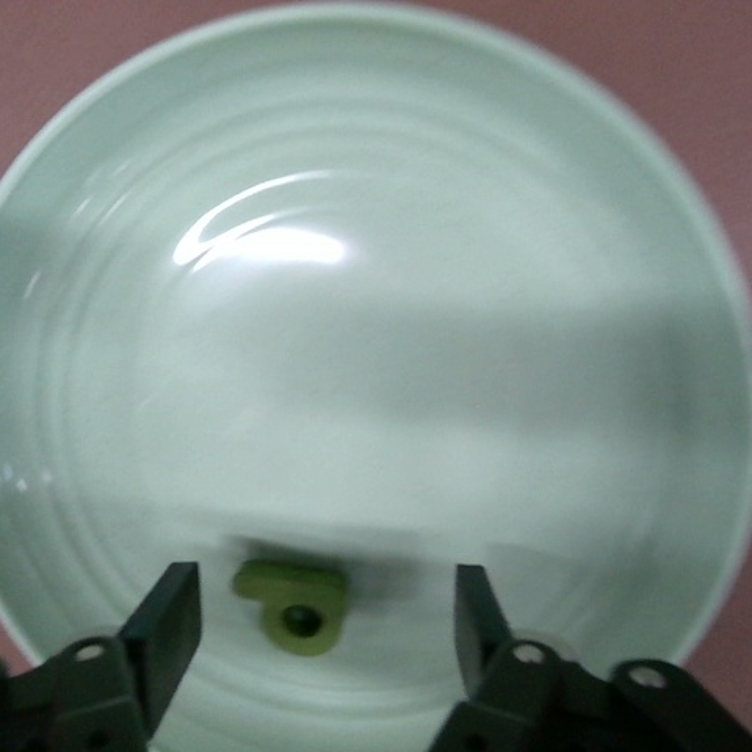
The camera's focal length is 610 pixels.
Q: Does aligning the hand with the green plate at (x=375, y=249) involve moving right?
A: yes
